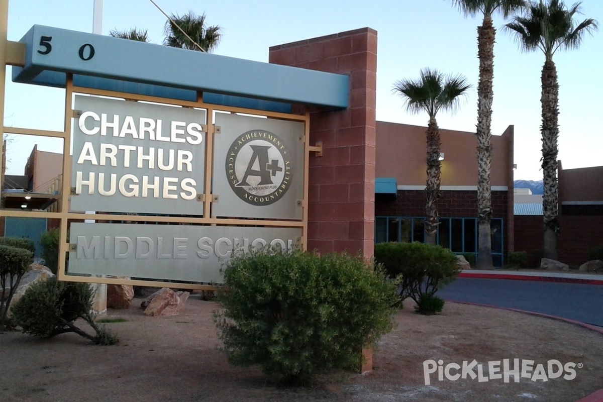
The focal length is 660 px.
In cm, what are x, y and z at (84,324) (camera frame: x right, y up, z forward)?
(-339, -194, 1028)

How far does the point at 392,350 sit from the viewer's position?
8609 mm

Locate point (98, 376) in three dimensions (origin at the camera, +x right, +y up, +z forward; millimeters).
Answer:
(-2106, -1814, 6812)

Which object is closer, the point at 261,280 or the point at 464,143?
the point at 261,280

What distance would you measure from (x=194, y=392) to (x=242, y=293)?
43.7 inches

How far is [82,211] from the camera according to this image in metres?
6.53

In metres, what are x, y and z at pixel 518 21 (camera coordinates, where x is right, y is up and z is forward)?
(9.20, 7.58, 27.83)

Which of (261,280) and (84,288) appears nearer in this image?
(261,280)

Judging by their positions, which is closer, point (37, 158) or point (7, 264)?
point (7, 264)

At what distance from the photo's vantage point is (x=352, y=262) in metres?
6.00

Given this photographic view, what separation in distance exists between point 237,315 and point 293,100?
2588 millimetres

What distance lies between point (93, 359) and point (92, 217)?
2.13 meters

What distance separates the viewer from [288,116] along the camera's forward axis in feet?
24.6

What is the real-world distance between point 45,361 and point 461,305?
9.15 m

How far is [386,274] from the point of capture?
12.6 metres

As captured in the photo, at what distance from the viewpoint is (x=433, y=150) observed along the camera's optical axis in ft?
96.2

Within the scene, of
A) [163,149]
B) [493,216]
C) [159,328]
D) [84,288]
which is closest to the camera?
[163,149]

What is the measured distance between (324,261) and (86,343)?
4352mm

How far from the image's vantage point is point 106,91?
6.63 meters

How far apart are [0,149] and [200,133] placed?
202 cm

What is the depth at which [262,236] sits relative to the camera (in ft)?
23.9

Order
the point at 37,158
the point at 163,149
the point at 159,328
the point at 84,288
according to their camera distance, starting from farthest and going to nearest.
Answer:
the point at 37,158, the point at 159,328, the point at 84,288, the point at 163,149

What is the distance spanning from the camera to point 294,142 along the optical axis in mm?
7551
